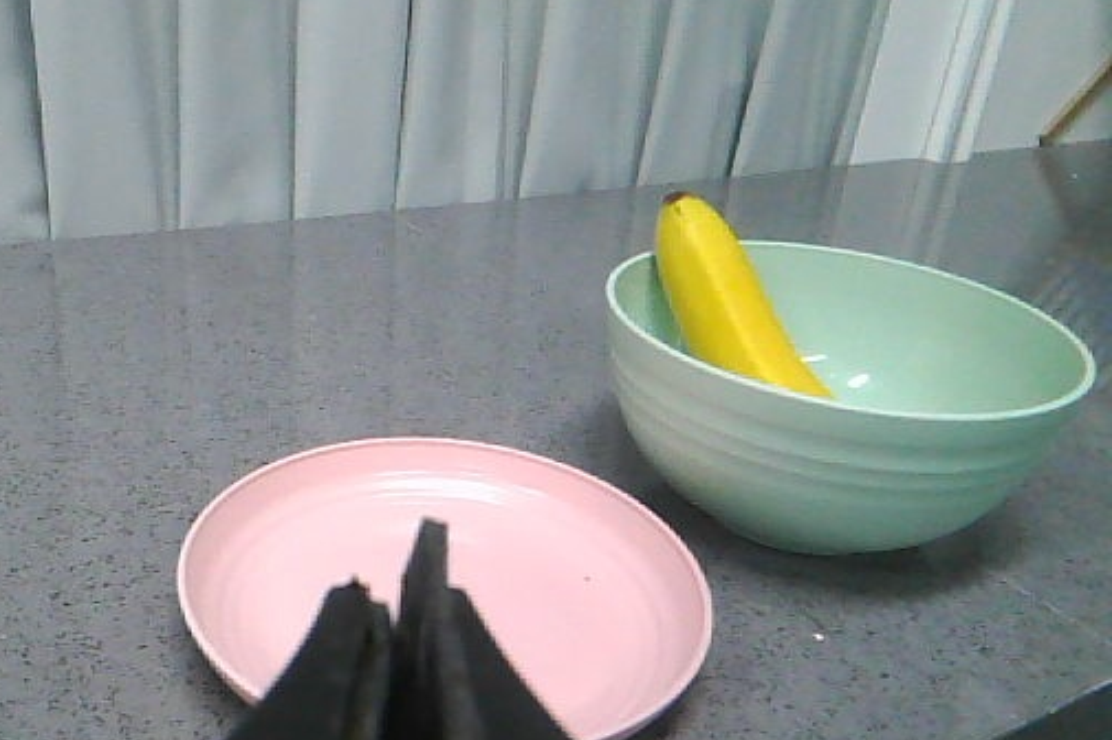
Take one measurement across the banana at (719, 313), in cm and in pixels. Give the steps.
Physical size ≈ 4.2 cm
Edges: (683, 335), (762, 287)
Size in pixels = √((762 − 683)² + (335 − 287)²) = 92 px
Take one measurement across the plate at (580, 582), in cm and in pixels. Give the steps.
Physical size ≈ 19.2 cm
Edges: (182, 545), (710, 620)
Size in pixels = √((710 − 182)² + (620 − 545)²) = 533 px
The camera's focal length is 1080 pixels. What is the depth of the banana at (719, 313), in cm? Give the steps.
Depth = focal length × physical size / size in pixels = 1080 × 4.2 / 92 = 49.3 cm
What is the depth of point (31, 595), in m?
0.412
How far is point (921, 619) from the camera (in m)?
0.433
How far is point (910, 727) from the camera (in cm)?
37.7
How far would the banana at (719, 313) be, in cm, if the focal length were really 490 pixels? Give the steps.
Depth = focal length × physical size / size in pixels = 490 × 4.2 / 92 = 22.4 cm
